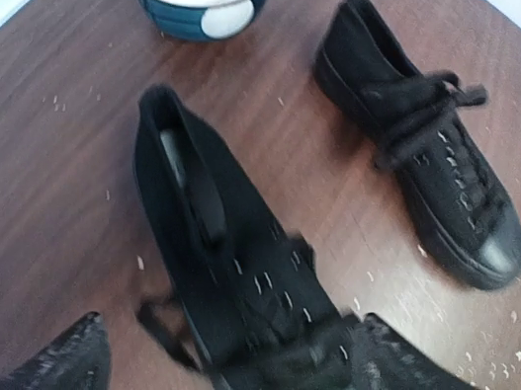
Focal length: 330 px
Prompt: If the black shoe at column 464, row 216 slid a bit leftward in the camera's view, would the room between it and the gripper become smaller or larger?
A) smaller
B) larger
Response: A)

Prompt: If you stood beside the camera facing the same way as the lens, which side is the black shoe on, right or left?
A) right
B) left
Response: A)

